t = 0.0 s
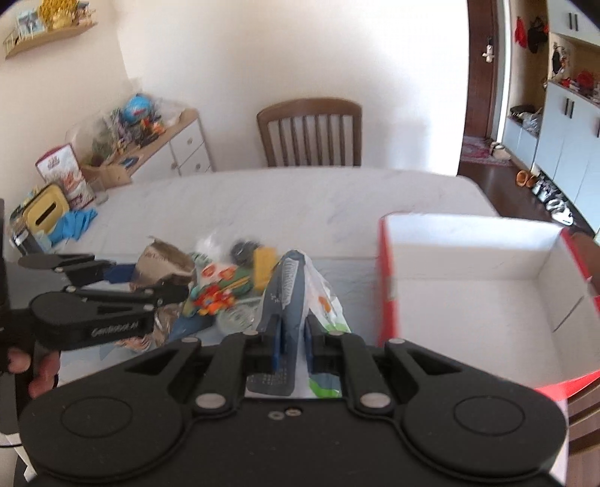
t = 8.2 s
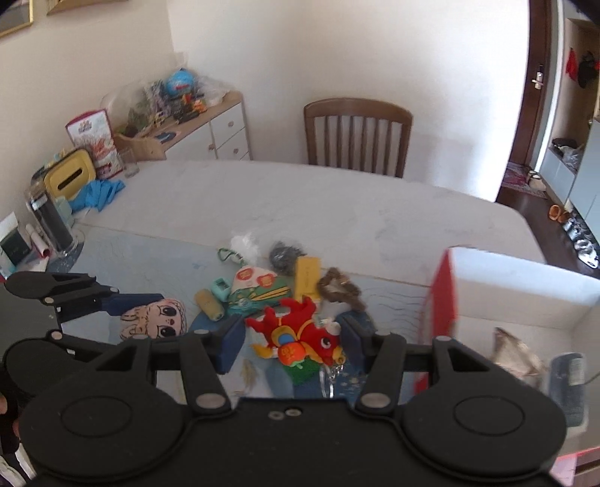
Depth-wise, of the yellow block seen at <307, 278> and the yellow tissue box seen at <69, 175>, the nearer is the yellow block.
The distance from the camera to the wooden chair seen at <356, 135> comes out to 110.6 centimeters.
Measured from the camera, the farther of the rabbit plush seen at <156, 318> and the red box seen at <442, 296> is the red box.
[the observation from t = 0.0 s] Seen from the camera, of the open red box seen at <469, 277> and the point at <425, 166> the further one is the point at <425, 166>.
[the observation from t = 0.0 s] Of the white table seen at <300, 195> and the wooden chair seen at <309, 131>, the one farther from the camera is the wooden chair.
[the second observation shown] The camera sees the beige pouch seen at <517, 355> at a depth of 22.0 centimeters.
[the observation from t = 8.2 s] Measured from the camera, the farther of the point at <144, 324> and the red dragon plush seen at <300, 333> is the point at <144, 324>.
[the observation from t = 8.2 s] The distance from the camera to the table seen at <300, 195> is 53.9 centimeters.
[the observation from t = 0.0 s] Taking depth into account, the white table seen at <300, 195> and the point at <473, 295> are 37.4 centimeters apart.
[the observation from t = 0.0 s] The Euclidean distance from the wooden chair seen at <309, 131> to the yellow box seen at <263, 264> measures 96.8 centimeters.
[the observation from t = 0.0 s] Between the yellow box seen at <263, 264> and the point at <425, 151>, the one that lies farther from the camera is the point at <425, 151>.
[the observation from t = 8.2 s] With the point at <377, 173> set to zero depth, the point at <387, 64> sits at -29.4 centimeters.
